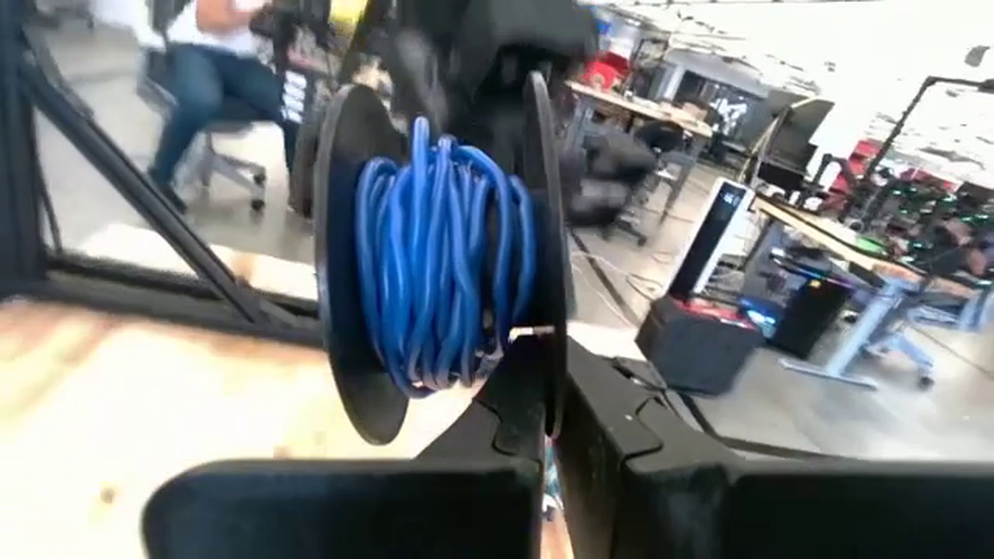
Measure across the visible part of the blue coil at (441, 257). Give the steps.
Real size ≈ 3.7 cm
Endpoints: (357, 257), (535, 257)
Size in the image = 535 - 357 = 178 px
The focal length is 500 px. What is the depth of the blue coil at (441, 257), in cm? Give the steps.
Distance = focal length * real size / size in the image = 500 * 3.7 / 178 = 10.4 cm
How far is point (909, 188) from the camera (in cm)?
297.7
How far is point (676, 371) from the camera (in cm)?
217.0
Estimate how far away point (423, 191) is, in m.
0.105
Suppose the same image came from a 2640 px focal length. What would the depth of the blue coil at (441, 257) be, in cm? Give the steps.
Distance = focal length * real size / size in the image = 2640 * 3.7 / 178 = 54.9 cm
